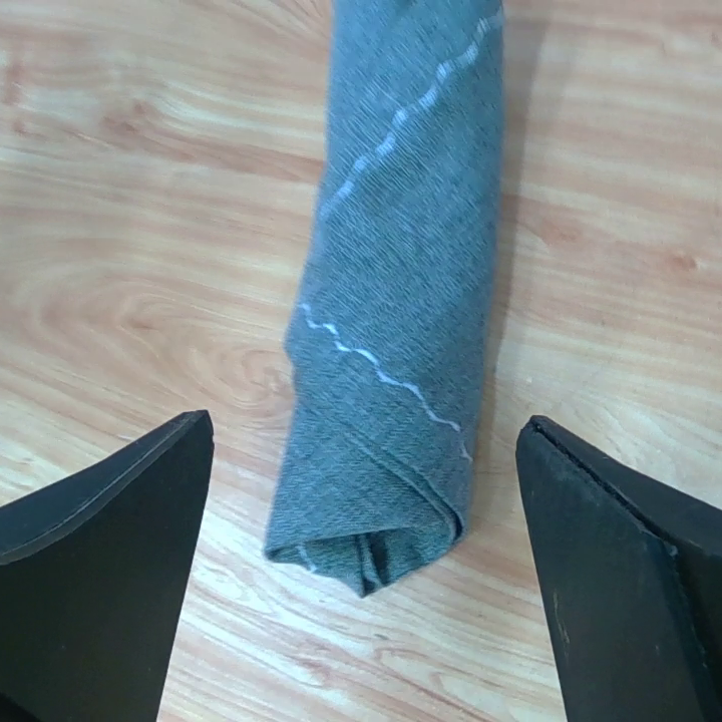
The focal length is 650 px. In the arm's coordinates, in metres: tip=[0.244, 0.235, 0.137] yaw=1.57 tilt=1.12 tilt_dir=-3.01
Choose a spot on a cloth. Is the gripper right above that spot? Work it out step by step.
Cloth: at (386, 334)
Going straight down, the gripper lands at: (424, 456)
Error right in the image ≈ -0.013 m
Error up in the image ≈ 0.045 m
Image right, in the arm's axes = (cos(yaw), sin(yaw)) = (cos(1.57), sin(1.57)) = (0.001, 1.000)
Image up, in the arm's axes = (-sin(yaw), cos(yaw)) = (-1.000, 0.001)
Move = error right × image right + error up × image up = -0.013 × (0.001, 1.000) + 0.045 × (-1.000, 0.001) = (-0.045, -0.013) m
Target = tip + move = (0.244, 0.235) + (-0.045, -0.013) = (0.199, 0.222) m
Length of the move = √((-0.045)² + (-0.013)²) = 0.047 m
Lined up (within 0.02 m)? 0.047 ≥ 0.02, so no
